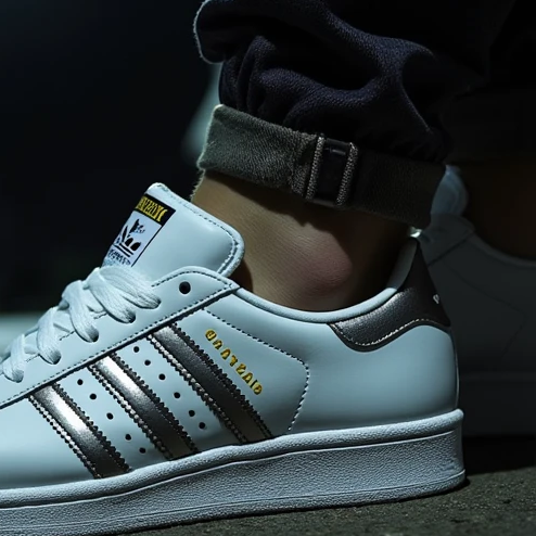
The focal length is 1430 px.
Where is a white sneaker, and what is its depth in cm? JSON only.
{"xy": [174, 403], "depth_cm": 65.1}
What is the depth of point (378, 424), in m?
0.66
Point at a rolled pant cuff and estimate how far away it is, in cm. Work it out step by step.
Location: (320, 167)
Edge pixels: (207, 138), (432, 198)
Size in the image = √((432 − 207)² + (198 − 138)²) = 233 px
True size ≈ 10.7 cm
Distance from the camera = focal length × true size ÷ size in the image = 1430 × 10.7 ÷ 233 = 65.7 cm
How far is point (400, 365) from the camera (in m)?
0.67
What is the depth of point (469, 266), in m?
0.80
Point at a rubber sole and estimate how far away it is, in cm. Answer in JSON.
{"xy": [201, 489], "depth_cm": 65.0}
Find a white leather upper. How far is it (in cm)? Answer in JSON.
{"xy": [209, 329], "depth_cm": 65.4}
